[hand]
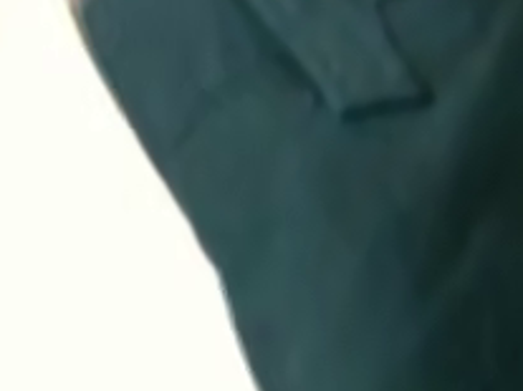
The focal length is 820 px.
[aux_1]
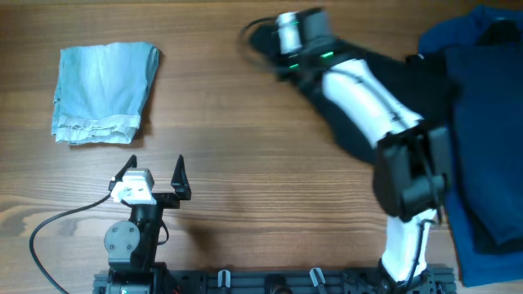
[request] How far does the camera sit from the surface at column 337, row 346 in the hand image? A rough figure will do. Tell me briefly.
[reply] About 8 inches.
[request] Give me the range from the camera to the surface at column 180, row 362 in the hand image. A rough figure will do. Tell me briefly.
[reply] It's 9 inches away.
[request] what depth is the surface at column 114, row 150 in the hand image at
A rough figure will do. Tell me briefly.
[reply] 10 inches, roughly.
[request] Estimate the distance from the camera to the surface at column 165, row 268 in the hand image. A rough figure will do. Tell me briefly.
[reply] About 9 inches from the camera.
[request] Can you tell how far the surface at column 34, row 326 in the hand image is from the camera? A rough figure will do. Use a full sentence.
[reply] The surface at column 34, row 326 in the hand image sits about 10 inches away.
